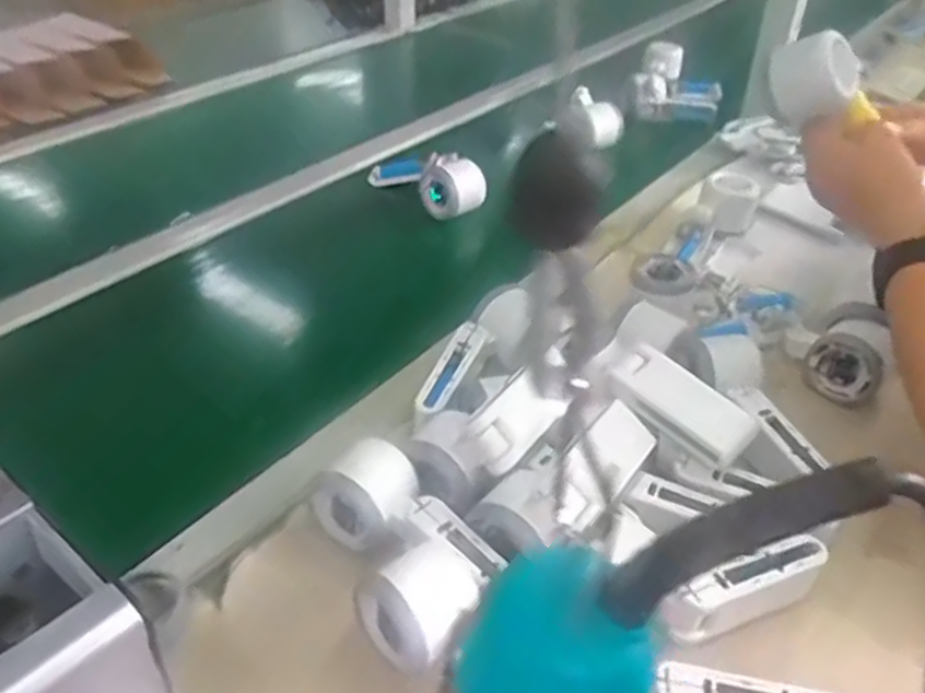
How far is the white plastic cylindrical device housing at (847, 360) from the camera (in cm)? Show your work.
Edge pixels: (878, 307), (826, 399)
Actual span ≈ 8.4 cm
Span in the image = √((878 − 826)² + (399 − 307)²) = 106 px
Focal length ≈ 800 px
Depth = focal length × actual span ÷ span in the image = 800 × 8.4 ÷ 106 = 63.4 cm
